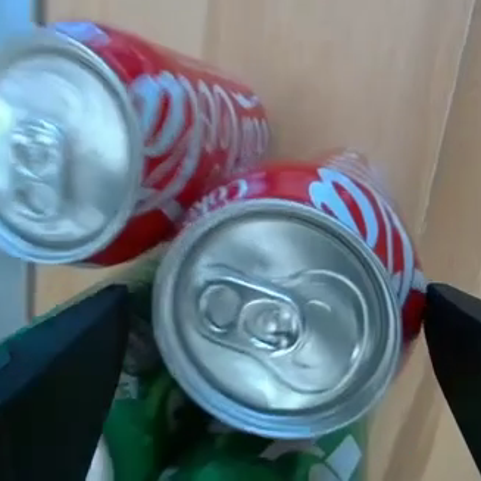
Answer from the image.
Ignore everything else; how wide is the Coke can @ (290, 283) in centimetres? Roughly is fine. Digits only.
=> 6
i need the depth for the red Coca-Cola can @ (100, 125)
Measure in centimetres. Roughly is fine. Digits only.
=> 11
